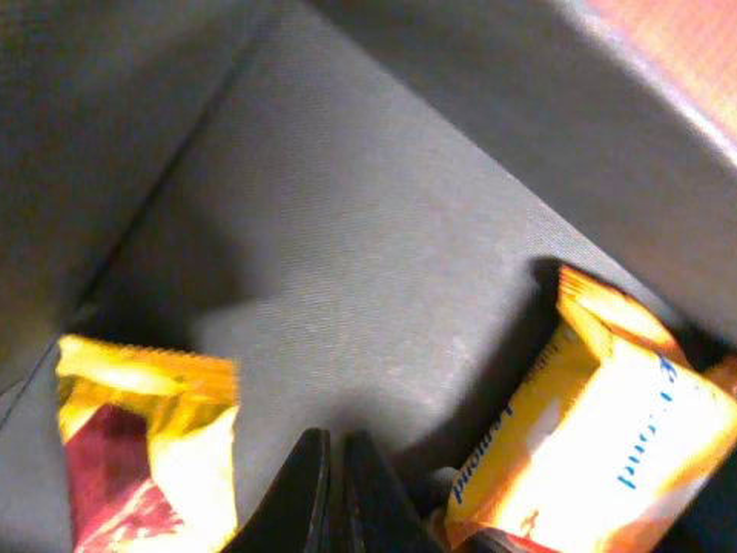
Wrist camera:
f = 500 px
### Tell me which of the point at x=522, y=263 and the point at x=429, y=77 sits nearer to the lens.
The point at x=429, y=77.

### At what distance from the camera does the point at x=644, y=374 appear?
12.3 cm.

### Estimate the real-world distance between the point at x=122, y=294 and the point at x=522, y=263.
10.8 cm.

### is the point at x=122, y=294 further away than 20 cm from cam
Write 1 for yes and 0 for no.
0

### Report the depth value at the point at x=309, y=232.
13.0 cm.

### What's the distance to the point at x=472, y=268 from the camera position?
13.7 cm.

